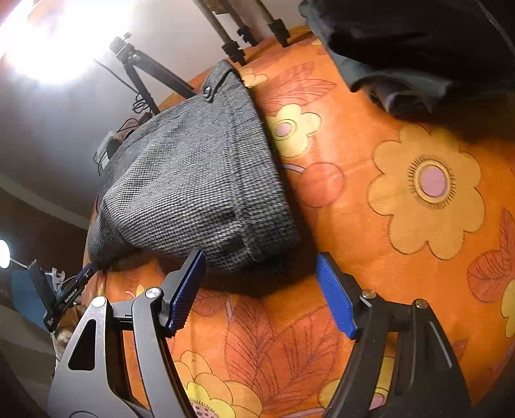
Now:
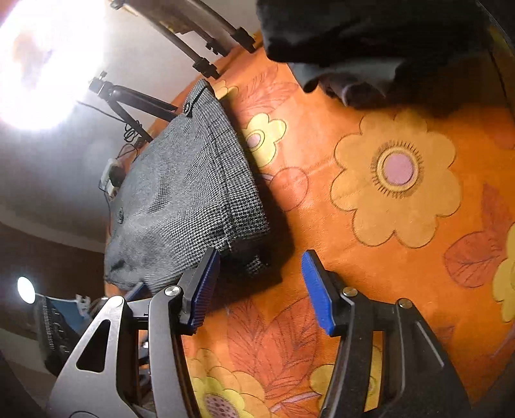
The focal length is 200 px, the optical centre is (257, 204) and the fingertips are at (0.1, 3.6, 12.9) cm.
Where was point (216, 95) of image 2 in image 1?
[242, 80]
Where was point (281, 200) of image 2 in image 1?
[312, 194]
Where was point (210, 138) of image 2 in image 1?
[230, 125]
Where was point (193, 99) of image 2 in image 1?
[215, 82]
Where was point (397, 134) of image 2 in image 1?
[433, 149]
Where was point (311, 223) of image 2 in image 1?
[344, 223]
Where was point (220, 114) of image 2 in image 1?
[246, 101]
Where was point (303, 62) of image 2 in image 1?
[357, 60]
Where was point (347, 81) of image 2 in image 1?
[395, 89]
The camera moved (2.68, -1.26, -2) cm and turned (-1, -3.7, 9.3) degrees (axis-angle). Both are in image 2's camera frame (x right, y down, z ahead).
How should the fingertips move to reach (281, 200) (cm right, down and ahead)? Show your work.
Same point in image 1: (312, 194)
Lens distortion: small
Corrected for the turn = (312, 194) rotated by (1, 3.7, -9.3) degrees = (323, 180)
Parallax in x = 323 − 281 = 42 px
Pixels from centre = 323 − 257 = 66 px
Depth = (focal length × move right − pixels from centre × move ahead) ÷ parallax = (200 × 2.68 − 66 × (-2)) ÷ 42 = (536 − (-132)) ÷ 42 = 668 ÷ 42 = 15.9 cm
Right of the camera = (x − centre x) × depth ÷ focal length = (281 − 257) × 15.9 ÷ 200 = 1.9 cm
Down from the camera = (y − centre y) × depth ÷ focal length = (200 − 204) × 15.9 ÷ 200 = -0.3 cm
From the fingertips = (right, down, depth) − fingertips = (1.9, -0.3, 15.9) − (0.1, 3.6, 12.9) = (1.8, -3.9, 3.0) cm
Between the fingers? no
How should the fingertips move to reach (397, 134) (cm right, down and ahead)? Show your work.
Same point in image 1: (433, 149)
Lens distortion: too large to triangulate
Estimated depth ≈ 11.0 cm
Right of the camera ≈ 10.0 cm
Down from the camera ≈ -5.0 cm
From the fingertips = (right, down, depth) − fingertips = (10.0, -5.0, 11.0) − (0.1, 3.6, 12.9) = (9.9, -8.6, -1.9) cm
Between the fingers? no
